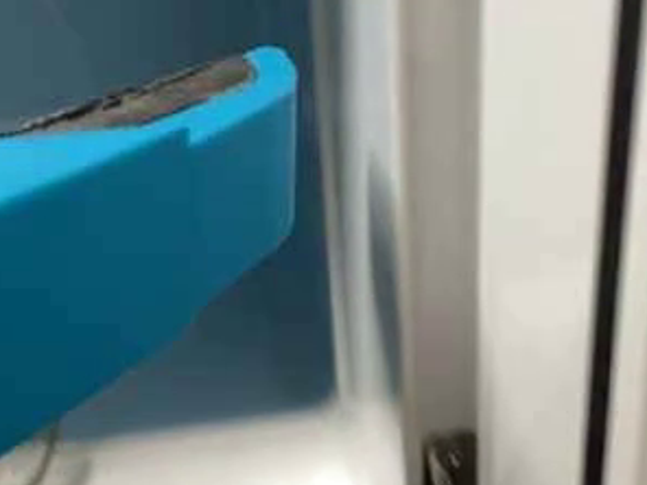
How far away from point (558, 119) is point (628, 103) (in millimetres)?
14

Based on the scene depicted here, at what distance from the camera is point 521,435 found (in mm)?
178

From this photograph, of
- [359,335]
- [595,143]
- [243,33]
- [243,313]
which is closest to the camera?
[595,143]

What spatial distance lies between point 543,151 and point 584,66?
0.02m

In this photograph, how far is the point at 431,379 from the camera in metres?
0.20

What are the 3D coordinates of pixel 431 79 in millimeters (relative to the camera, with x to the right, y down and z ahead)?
(19, -29, 166)

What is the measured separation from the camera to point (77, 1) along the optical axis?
1.142ft

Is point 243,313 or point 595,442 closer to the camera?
point 595,442

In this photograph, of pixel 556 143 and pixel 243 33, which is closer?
pixel 556 143

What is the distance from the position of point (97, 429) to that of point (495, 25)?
0.617 ft

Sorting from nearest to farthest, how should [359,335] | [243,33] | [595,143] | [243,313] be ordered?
1. [595,143]
2. [359,335]
3. [243,313]
4. [243,33]

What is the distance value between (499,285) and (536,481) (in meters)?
0.04

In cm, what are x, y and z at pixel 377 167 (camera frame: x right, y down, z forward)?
(1.1, -1.5, 19.3)

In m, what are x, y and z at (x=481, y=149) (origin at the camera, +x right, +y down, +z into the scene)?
(0.028, -0.016, 0.167)

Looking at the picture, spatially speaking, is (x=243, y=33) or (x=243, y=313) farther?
(x=243, y=33)

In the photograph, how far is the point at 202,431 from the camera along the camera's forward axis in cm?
28.8

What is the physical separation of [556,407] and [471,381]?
28 millimetres

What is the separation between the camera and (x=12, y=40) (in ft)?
1.15

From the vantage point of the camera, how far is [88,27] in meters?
0.35

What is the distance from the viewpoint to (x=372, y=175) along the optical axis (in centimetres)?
20.0

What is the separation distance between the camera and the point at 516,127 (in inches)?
6.16

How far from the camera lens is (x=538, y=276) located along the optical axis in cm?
16.2

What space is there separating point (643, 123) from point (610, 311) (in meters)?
0.03
